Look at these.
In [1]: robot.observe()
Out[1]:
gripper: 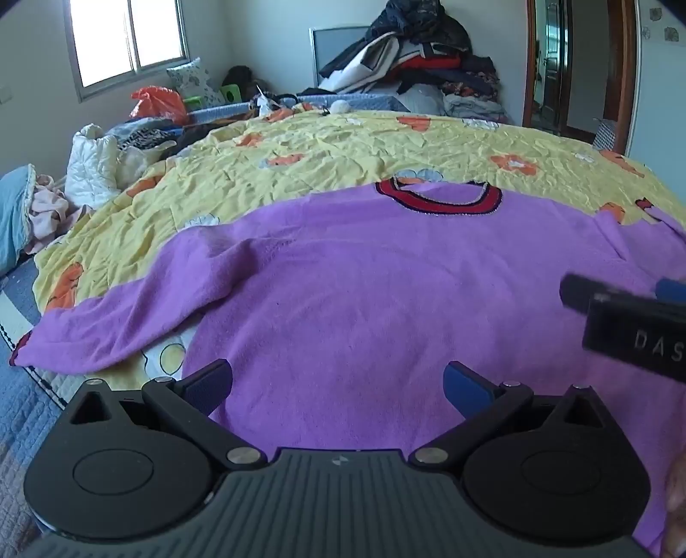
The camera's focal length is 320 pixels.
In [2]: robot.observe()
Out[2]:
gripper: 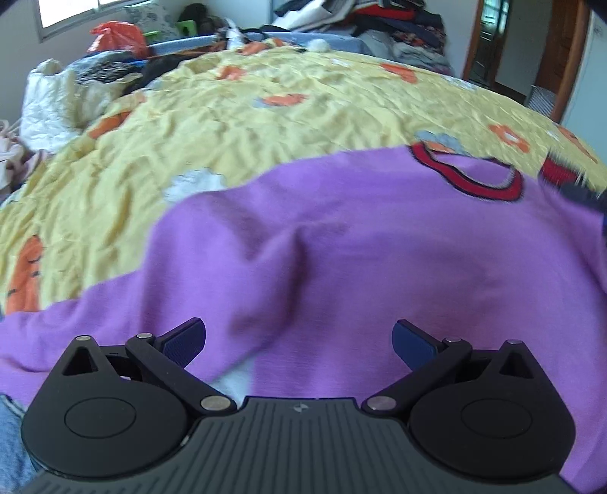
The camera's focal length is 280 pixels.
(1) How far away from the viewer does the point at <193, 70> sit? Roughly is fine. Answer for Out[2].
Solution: 496 millimetres or so.
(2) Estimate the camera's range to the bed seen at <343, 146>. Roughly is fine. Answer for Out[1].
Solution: About 583 millimetres from the camera.
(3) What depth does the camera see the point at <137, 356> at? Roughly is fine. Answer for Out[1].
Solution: About 259 millimetres.
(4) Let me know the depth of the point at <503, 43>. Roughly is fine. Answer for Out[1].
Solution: Estimated at 1615 millimetres.
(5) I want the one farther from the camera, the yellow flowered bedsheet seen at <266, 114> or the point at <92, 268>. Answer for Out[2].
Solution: My answer is the yellow flowered bedsheet seen at <266, 114>.
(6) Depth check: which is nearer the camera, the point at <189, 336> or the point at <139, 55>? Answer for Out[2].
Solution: The point at <189, 336> is nearer the lens.
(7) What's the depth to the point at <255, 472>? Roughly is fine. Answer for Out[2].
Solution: I'd estimate 40 millimetres.
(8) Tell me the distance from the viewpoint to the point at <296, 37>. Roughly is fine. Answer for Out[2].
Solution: That's 822 millimetres.
